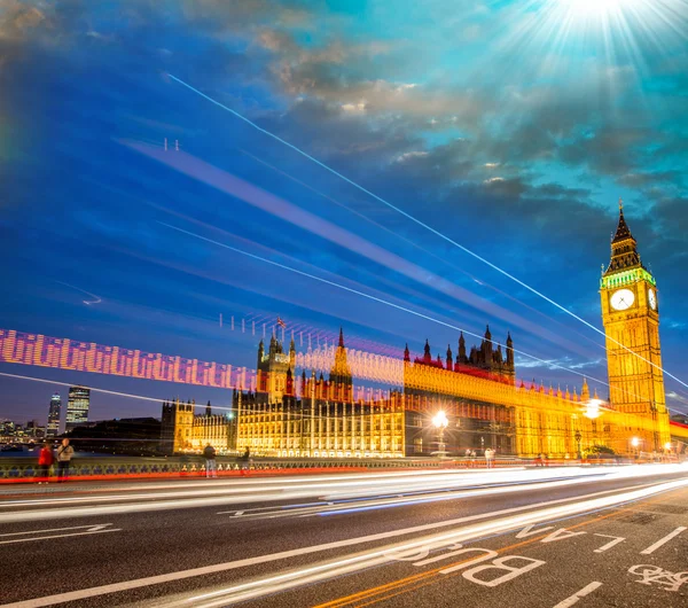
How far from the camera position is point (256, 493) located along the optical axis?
18125 mm

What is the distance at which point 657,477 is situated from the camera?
3484cm

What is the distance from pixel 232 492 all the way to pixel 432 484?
32.8 ft

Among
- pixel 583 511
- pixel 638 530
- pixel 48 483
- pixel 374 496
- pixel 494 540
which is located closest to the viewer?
pixel 494 540

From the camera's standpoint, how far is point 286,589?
21.1 feet

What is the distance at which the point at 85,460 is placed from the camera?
140 ft

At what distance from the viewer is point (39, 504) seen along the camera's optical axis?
14.4 m

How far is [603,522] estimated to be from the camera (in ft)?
41.1

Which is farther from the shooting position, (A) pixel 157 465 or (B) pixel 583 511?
(A) pixel 157 465

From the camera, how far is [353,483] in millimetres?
23297

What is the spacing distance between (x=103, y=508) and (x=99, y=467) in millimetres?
16101

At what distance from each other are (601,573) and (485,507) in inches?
288

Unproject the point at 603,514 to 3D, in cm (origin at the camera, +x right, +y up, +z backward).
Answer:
(717, -581, -1398)

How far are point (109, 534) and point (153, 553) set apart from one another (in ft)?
7.18

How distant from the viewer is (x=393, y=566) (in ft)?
25.0

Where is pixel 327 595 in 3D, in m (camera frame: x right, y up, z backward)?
(-0.20, -3.56, -6.18)

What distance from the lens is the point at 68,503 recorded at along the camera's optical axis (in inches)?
589

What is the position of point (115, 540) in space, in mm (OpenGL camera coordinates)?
(-4194, -4341, -9281)

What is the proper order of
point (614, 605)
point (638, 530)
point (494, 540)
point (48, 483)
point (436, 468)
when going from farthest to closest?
point (436, 468), point (48, 483), point (638, 530), point (494, 540), point (614, 605)

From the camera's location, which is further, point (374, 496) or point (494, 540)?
point (374, 496)

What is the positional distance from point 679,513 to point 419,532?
9.46 metres

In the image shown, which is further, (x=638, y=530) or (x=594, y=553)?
(x=638, y=530)

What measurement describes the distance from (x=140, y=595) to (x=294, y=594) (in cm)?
185
